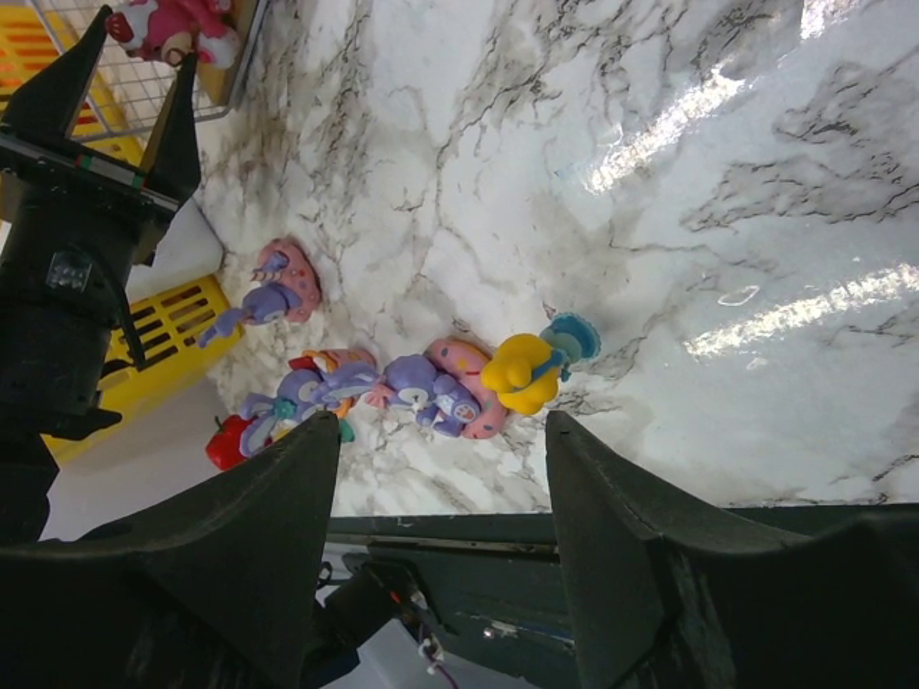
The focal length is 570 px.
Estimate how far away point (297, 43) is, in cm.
30.8
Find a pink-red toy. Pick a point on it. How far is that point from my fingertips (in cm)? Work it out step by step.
Where the fingertips would meet: pixel (440, 422), depth ≈ 14.9 cm
Pink-red toy: pixel (154, 29), depth ≈ 29.0 cm
Forward = object depth − fingertip depth = 29.0 − 14.9 = 14.1 cm
Right of the fingertips ≈ -15.5 cm
Down from the fingertips ≈ -18.5 cm
Distance = √(forward² + right² + down²) = √(14.1² + (-15.5)² + (-18.5)²) = 28.0 cm
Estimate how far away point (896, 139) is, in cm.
14.4
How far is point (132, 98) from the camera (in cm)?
53.1
